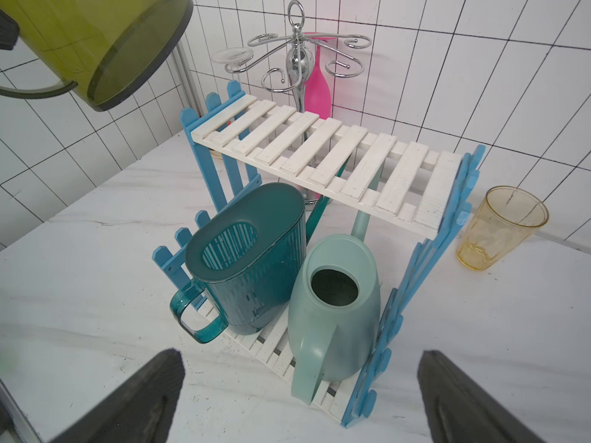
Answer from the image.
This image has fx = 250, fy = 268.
How far ahead of your fingertips is the yellowish tumbler near (506, 228), counting only the way the gripper faces? -> 27.5 centimetres
Distance from the end of the fingers to the dark teal container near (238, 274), please. -> 18.5 centimetres
From the wrist camera, does the yellowish tumbler near (506, 228) show up left or right of the gripper? -> right
